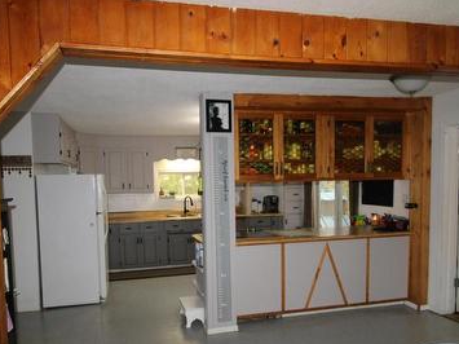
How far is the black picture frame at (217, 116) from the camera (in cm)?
367.0
